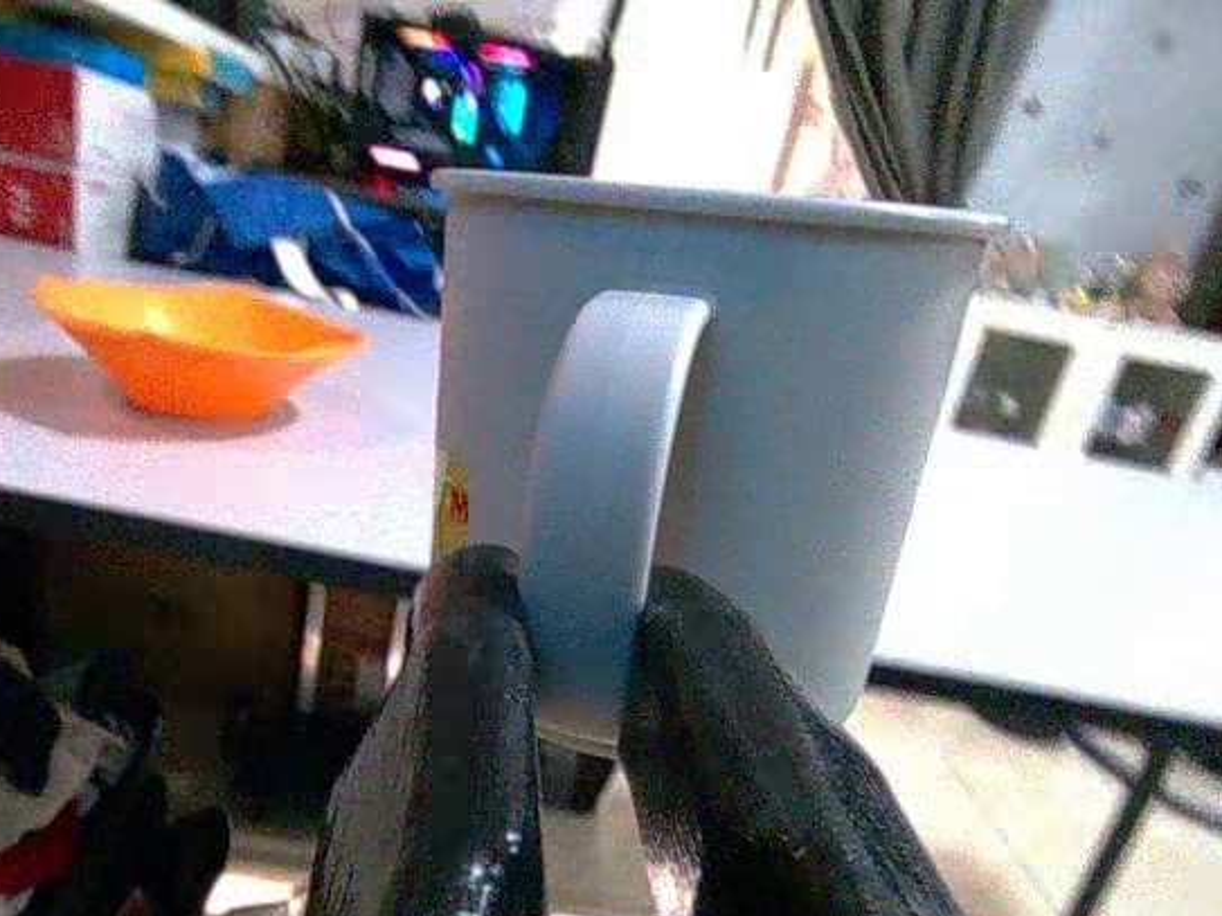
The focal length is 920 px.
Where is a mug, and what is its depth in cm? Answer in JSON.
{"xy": [757, 336], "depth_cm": 10.4}
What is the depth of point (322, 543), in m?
0.400
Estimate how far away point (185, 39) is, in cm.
111.0
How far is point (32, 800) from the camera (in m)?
0.910
